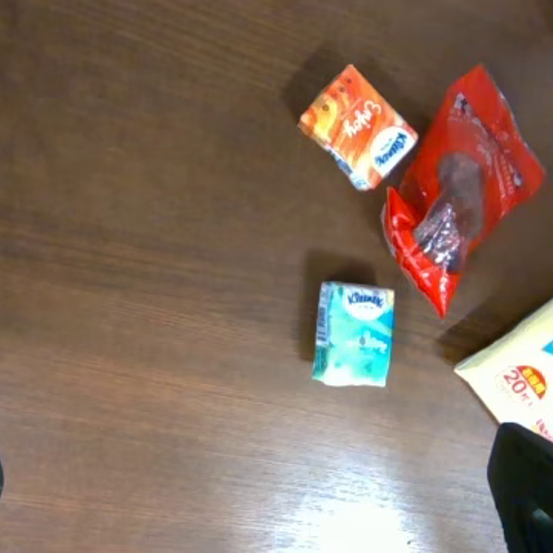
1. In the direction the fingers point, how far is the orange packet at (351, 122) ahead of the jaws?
Approximately 11.5 inches.
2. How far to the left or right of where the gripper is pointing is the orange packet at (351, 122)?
Best guess: 2.8 inches right.
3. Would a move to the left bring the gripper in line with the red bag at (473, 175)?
no
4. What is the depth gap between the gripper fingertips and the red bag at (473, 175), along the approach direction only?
11.5 inches forward.
